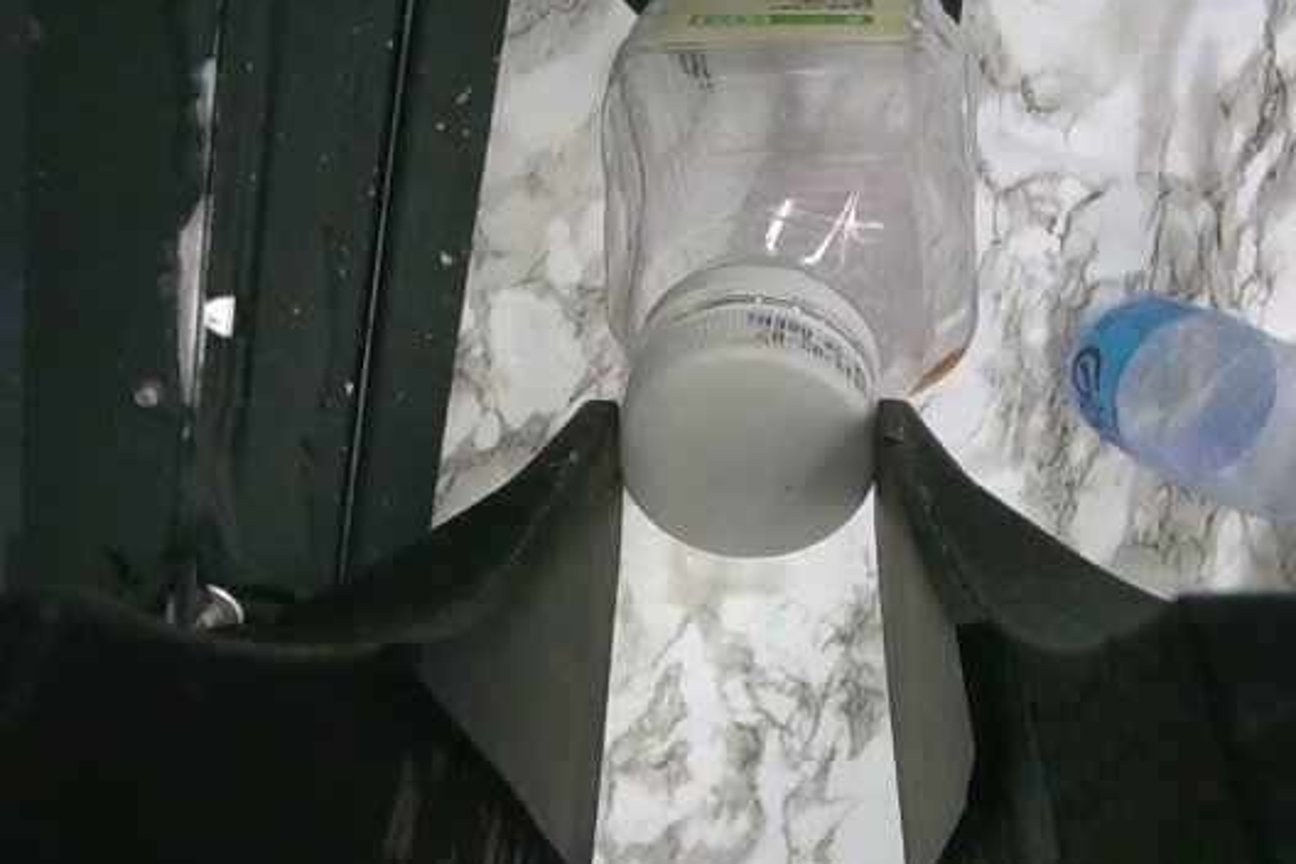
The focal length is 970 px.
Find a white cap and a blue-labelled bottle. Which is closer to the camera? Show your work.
White cap: pixel (754, 364), depth ≈ 13.1 cm
Blue-labelled bottle: pixel (1230, 411), depth ≈ 30.2 cm
Depths: 13.1 < 30.2
Answer: white cap
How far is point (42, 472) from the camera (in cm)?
38.0
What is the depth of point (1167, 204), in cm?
40.4
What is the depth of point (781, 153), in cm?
17.7
